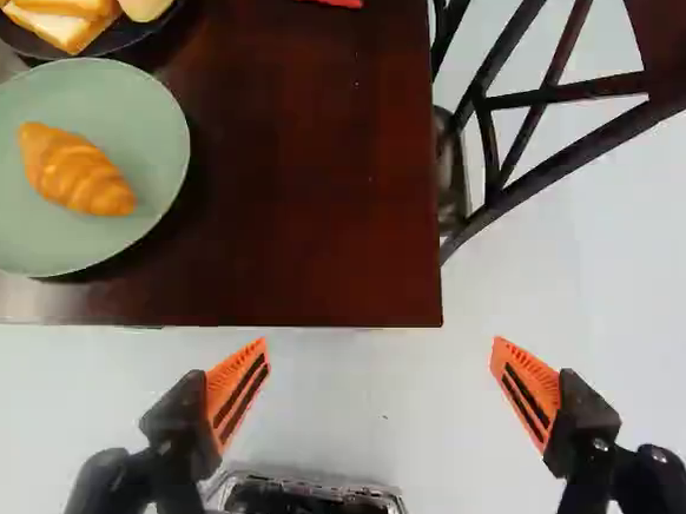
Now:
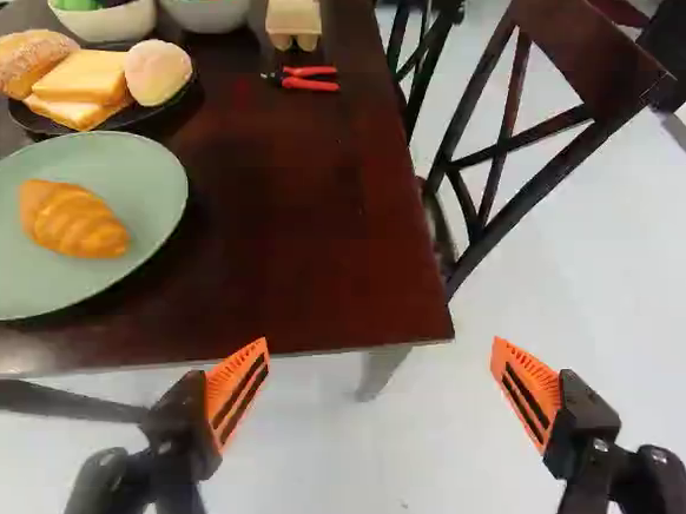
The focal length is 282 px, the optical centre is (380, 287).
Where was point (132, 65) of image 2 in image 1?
out of view
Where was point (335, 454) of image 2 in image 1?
[331, 374]
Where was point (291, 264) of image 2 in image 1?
[296, 237]
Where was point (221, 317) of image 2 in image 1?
[229, 287]
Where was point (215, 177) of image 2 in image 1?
[217, 124]
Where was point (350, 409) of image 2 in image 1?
[348, 339]
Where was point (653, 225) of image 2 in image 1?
out of view
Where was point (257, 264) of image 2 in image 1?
[263, 234]
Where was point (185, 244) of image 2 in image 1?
[191, 205]
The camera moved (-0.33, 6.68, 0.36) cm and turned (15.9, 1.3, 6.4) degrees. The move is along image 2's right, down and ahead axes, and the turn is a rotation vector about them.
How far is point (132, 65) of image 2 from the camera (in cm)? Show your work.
Match in image 1: out of view, so can't triangulate
Estimated depth ≈ 36.0 cm
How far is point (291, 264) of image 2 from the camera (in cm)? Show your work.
Match in image 1: (296, 237)
Lens distortion: small
With the camera's turn undone = (296, 237) rotated by (-15.9, -1.3, -6.4) degrees = (289, 326)
Parallax in y = 326 - 264 = 62 px
Pixels from centre = 326 - 287 = 39 px
Depth = (focal length × move down - pixels from centre × move ahead) / parallax = (282 × 6.68 - 39 × 0.36) / 62 = (1883.76 - 14.04) / 62 = 1869.72 / 62 = 30.2 cm
